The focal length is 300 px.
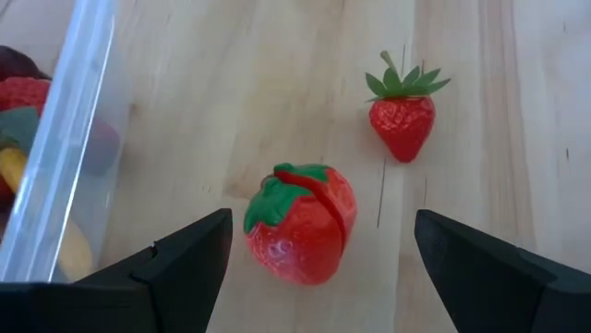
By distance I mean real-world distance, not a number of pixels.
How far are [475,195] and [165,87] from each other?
0.171m

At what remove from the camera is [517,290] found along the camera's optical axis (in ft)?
0.208

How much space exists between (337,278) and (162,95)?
0.406ft

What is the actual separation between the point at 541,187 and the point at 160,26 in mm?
227

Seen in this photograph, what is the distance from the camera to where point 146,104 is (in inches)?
5.81

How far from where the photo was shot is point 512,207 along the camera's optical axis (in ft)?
0.522

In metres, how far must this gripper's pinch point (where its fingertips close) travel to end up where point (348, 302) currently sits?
0.050

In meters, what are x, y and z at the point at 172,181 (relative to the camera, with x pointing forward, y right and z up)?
(0.140, -0.059, -0.005)

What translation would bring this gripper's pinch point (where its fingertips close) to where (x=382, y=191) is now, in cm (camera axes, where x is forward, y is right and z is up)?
(4.2, 3.3, 0.9)

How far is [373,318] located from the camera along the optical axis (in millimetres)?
135

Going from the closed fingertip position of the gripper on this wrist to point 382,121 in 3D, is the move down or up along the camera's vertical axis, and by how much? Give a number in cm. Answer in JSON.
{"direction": "up", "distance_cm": 4.2}

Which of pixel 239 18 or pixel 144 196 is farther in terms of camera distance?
pixel 239 18

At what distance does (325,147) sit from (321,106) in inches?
0.90

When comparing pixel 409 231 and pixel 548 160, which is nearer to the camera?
pixel 409 231

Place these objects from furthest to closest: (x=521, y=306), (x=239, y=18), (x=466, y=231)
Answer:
(x=239, y=18) > (x=466, y=231) > (x=521, y=306)

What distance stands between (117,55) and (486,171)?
0.204 metres

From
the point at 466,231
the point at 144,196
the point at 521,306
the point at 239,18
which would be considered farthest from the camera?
the point at 239,18

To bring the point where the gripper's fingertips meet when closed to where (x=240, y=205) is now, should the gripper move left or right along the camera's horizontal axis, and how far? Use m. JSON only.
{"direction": "left", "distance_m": 0.037}

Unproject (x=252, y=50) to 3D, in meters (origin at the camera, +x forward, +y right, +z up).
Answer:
(0.163, -0.025, 0.066)

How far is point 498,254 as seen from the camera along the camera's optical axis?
0.230 feet

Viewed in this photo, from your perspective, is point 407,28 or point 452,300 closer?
point 452,300

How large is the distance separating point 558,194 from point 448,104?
3.07 inches

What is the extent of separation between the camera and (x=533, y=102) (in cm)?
17.9

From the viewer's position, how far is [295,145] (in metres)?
0.153

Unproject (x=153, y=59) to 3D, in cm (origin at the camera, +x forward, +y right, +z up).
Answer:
(15.4, -7.5, 5.8)

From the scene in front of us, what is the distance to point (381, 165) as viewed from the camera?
15.6 cm

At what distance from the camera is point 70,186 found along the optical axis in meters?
0.074
